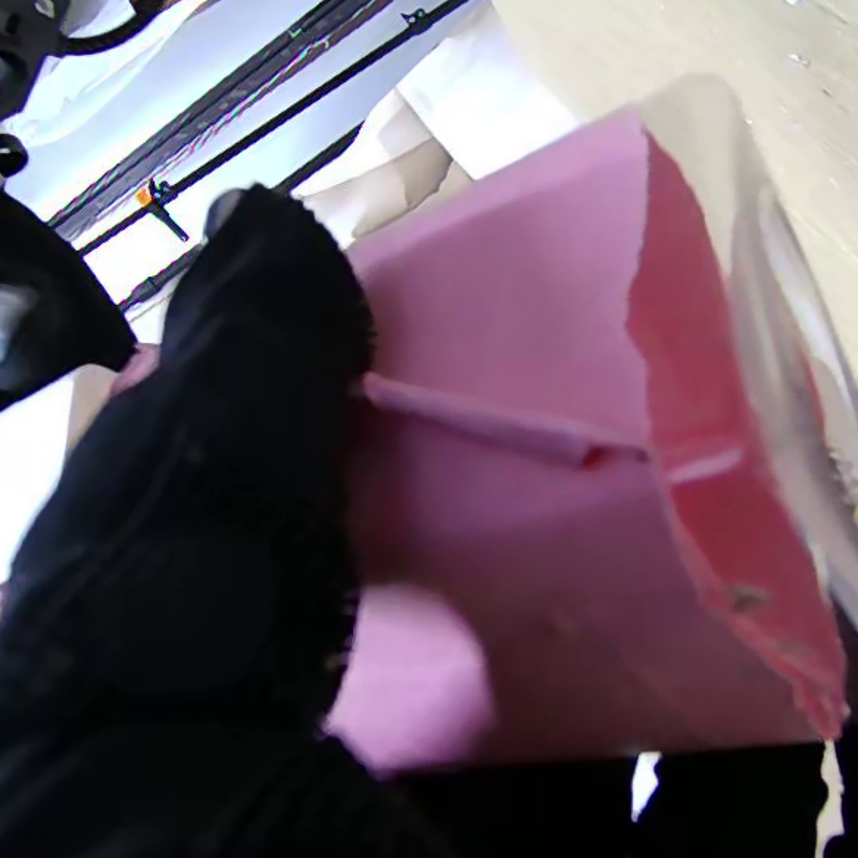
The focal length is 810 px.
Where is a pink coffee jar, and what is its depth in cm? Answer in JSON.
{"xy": [546, 471], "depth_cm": 7.8}
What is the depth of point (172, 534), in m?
0.061
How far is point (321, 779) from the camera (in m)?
0.057
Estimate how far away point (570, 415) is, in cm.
7.7
